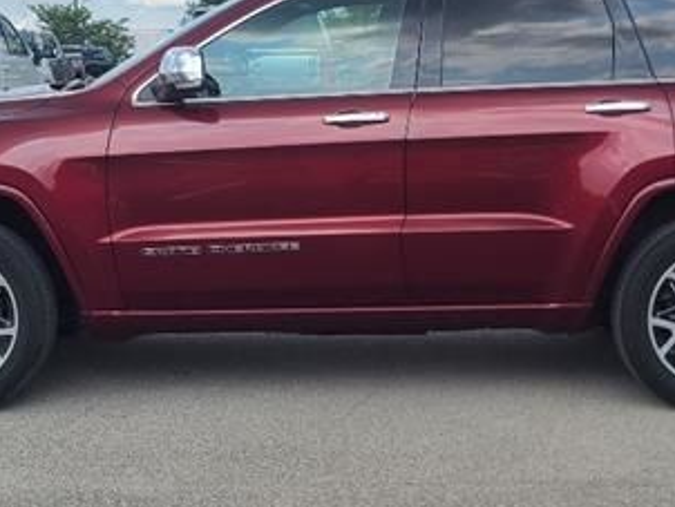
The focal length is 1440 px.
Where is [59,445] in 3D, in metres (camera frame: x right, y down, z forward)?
(-1.06, 0.73, 5.51)

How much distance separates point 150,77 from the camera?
586 centimetres

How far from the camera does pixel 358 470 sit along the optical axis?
514 centimetres

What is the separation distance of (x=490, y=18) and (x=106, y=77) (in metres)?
1.62

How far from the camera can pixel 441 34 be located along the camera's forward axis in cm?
591

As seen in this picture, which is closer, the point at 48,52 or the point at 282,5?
the point at 282,5

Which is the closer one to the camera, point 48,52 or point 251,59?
point 251,59

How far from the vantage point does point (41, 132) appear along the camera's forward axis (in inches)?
229

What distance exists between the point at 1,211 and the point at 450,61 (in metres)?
1.98

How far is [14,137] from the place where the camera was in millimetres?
5806

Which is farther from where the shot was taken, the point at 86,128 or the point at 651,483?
the point at 86,128

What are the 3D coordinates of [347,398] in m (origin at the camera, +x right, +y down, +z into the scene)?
(0.04, 0.62, 6.15)

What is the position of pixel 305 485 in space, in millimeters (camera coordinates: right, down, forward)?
(-111, 801, 4972)

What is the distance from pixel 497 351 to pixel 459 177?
5.07ft

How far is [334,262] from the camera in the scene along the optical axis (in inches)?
229

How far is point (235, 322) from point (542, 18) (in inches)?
70.2

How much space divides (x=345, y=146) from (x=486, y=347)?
1809mm

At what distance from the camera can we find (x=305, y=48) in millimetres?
5918

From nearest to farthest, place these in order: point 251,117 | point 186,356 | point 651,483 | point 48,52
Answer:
point 651,483, point 251,117, point 186,356, point 48,52

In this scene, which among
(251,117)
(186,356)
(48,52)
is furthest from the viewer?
(48,52)

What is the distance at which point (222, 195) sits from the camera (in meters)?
5.80

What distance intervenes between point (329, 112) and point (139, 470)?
64.1 inches

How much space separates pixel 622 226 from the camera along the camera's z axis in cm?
573
